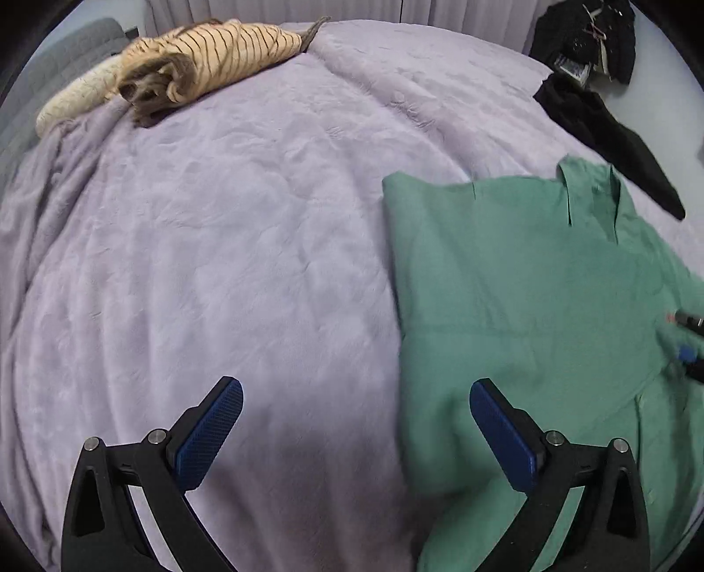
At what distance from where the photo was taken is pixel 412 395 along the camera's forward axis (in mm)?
155

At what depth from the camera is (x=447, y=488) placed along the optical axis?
0.422ft

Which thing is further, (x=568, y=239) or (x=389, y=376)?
(x=568, y=239)

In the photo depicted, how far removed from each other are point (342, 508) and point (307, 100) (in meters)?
0.439

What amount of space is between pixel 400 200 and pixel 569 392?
0.204 metres

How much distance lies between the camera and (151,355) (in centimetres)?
16.6

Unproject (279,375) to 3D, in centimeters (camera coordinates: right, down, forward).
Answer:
(-4.9, 4.9, 16.7)

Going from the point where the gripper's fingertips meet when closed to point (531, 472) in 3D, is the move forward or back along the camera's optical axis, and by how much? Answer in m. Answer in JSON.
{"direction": "back", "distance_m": 0.077}

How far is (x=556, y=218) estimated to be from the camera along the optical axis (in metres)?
0.207

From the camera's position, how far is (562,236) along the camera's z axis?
0.201 m

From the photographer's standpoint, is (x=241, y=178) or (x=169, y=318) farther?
(x=241, y=178)

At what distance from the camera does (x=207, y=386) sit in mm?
161

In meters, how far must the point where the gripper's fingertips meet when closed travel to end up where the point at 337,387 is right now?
0.041

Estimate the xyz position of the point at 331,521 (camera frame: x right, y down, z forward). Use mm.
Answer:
(-14, 139, 128)

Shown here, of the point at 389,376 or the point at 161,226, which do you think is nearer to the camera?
the point at 389,376

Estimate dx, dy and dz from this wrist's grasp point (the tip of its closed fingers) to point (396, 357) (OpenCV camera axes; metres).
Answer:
(0.027, 0.002, 0.040)

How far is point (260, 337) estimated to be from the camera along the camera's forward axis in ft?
0.582

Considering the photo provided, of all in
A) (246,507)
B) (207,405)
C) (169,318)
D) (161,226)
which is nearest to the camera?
(207,405)

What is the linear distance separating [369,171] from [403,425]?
210mm

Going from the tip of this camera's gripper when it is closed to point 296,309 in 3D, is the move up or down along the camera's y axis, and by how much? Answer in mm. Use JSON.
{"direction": "up", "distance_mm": 28}

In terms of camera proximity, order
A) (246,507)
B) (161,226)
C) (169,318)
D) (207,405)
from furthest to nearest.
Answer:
1. (161,226)
2. (169,318)
3. (246,507)
4. (207,405)

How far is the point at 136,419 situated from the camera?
141mm

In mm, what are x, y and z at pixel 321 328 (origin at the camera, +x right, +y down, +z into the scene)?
(-22, 19, 180)

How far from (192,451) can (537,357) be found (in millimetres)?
209

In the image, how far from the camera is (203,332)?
17.7 centimetres

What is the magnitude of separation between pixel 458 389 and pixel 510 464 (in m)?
0.084

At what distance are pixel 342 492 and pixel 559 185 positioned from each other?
366mm
